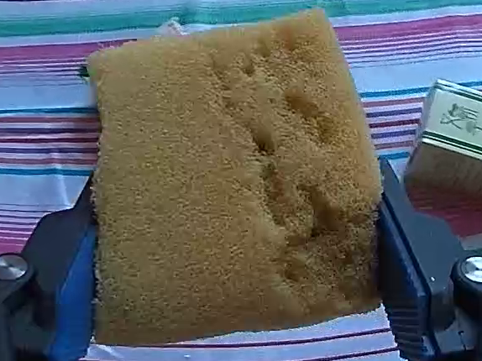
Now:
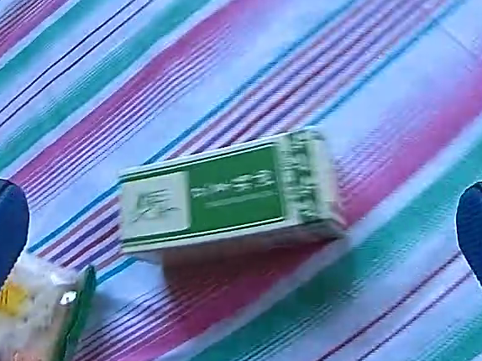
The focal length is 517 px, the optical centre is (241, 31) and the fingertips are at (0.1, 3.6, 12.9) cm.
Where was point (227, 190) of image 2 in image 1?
out of view
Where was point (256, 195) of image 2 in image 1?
out of view
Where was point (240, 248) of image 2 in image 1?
out of view
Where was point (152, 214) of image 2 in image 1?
[461, 124]
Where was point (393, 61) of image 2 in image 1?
out of view
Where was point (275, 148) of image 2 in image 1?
out of view
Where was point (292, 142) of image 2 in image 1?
out of view
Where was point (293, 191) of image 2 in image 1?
out of view
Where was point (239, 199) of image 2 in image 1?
out of view
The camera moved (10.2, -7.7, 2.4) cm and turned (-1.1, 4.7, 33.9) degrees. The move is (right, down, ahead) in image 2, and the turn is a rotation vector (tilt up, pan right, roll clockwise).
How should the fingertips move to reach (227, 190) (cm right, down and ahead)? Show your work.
Match in image 1: out of view, so can't triangulate
Depth by eye ≈ 15.9 cm
Right of the camera ≈ -0.4 cm
Down from the camera ≈ 5.1 cm
Offset = (right, down, depth) - fingertips = (-0.4, 5.1, 15.9) - (0.1, 3.6, 12.9) = (-0.5, 1.5, 3.0) cm
Is that point where the fingertips would close? no
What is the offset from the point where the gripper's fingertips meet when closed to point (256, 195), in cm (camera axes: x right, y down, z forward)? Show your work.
Match in image 1: out of view, so can't triangulate
Depth by eye ≈ 15.5 cm
Right of the camera ≈ 0.5 cm
Down from the camera ≈ 5.1 cm
Offset = (right, down, depth) - fingertips = (0.5, 5.1, 15.5) - (0.1, 3.6, 12.9) = (0.4, 1.5, 2.6) cm
Is that point where the fingertips would close? no
